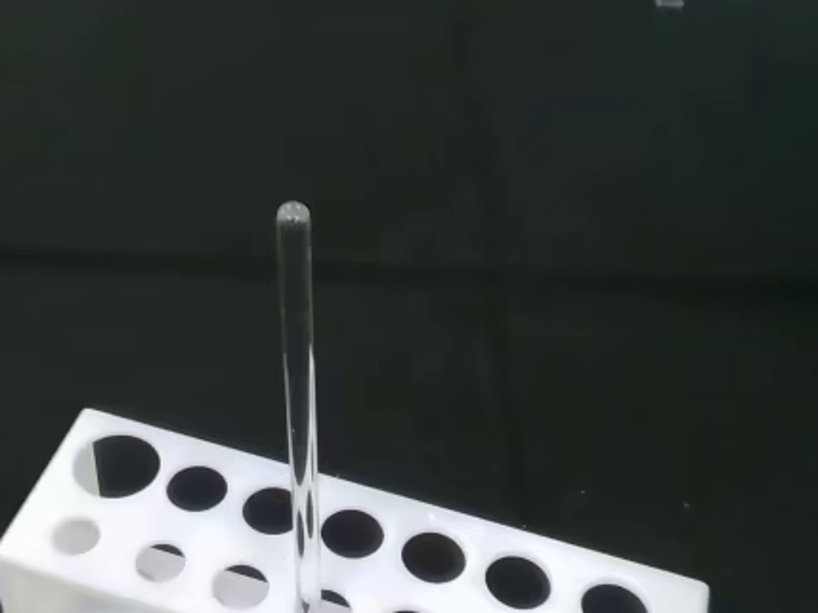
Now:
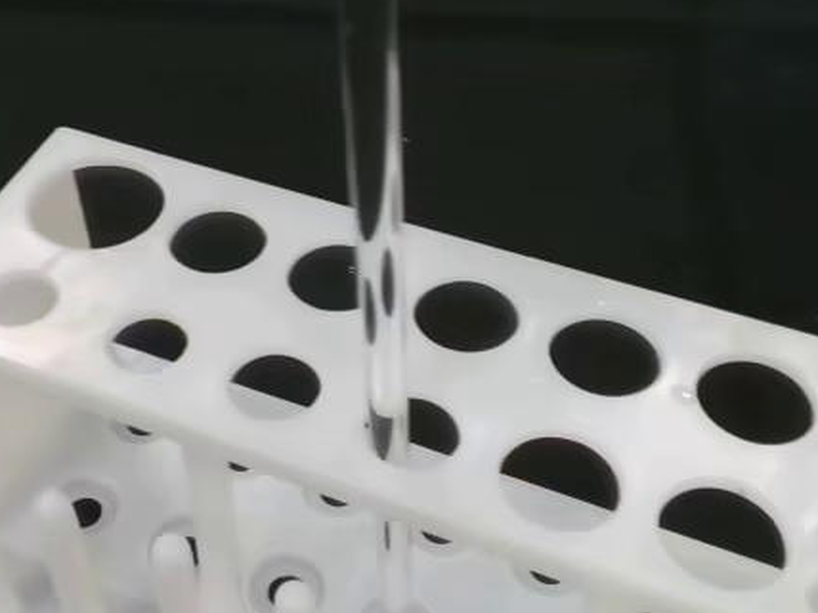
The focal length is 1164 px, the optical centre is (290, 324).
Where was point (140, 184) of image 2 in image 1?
[139, 445]
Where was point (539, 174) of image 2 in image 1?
[395, 390]
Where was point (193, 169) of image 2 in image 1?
[177, 437]
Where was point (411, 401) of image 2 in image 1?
[323, 592]
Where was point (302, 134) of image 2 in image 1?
[226, 362]
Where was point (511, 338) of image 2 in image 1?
[379, 548]
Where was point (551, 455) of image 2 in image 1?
hidden
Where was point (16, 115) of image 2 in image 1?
[11, 353]
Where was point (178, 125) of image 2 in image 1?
[134, 357]
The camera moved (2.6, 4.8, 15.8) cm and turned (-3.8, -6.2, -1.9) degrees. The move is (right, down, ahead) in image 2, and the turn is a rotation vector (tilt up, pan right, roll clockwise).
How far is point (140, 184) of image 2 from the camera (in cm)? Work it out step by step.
Match in image 1: (139, 445)
Lens distortion: small
Corrected for the turn = (139, 445) rotated by (3.8, 6.2, 1.9) degrees = (264, 364)
Disparity in y = 364 - 184 = 180 px
Pixels from centre = 364 - 324 = 40 px
Depth = (focal length * move down - pixels from centre * move ahead) / disparity = (1164 * 4.8 - 40 * 15.8) / 180 = (5587.2 - 632) / 180 = 4955.2 / 180 = 27.5 cm
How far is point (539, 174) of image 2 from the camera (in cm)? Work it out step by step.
Match in image 1: (395, 390)
Lens distortion: small
Corrected for the turn = (395, 390) rotated by (3.8, 6.2, 1.9) degrees = (522, 319)
Disparity in y = 319 - 174 = 145 px
Pixels from centre = 319 - 324 = -5 px
Depth = (focal length * move down - pixels from centre * move ahead) / disparity = (1164 * 4.8 - (-5) * 15.8) / 145 = (5587.2 - (-79)) / 145 = 5666.2 / 145 = 39.1 cm
